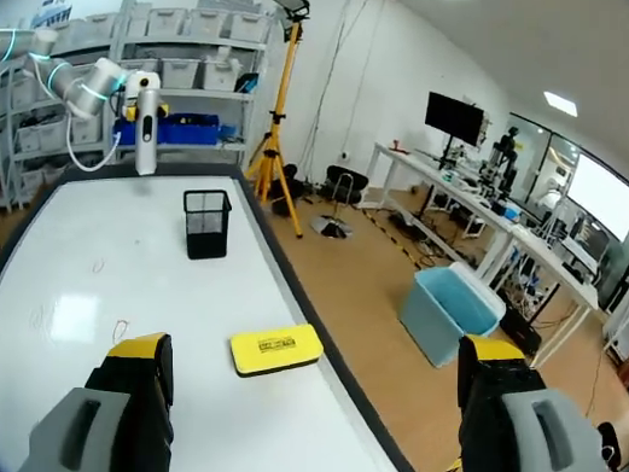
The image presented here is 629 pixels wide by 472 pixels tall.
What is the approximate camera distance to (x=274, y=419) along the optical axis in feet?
0.736

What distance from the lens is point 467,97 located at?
3.214 m

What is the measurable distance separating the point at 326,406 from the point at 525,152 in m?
5.946

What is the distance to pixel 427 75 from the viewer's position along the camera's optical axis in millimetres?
2735

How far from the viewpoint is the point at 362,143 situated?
298.5 centimetres

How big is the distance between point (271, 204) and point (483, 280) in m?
1.835

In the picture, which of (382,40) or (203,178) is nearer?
(203,178)

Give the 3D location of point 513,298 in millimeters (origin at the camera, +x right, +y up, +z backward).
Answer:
(1925, -624, -1855)

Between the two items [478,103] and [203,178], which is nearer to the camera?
[203,178]

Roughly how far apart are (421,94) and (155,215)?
356.5cm

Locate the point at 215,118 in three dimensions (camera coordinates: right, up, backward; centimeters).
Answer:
(-86.3, 101.2, -192.7)

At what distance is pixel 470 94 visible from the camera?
321.1 centimetres

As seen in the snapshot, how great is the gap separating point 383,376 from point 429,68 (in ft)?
11.799

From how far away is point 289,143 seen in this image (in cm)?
260.5

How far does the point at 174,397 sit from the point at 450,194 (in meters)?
1.914

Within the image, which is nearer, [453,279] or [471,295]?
[471,295]

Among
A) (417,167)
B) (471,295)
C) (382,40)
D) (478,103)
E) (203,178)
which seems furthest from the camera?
(478,103)

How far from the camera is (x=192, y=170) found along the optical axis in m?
0.713

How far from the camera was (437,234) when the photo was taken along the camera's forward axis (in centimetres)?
272.1

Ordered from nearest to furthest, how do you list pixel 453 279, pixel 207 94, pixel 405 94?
pixel 453 279
pixel 207 94
pixel 405 94

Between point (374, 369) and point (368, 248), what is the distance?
1.148 m

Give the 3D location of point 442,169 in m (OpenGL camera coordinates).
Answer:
(1.213, 0.623, -2.139)

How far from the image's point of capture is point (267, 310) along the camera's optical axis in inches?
14.19
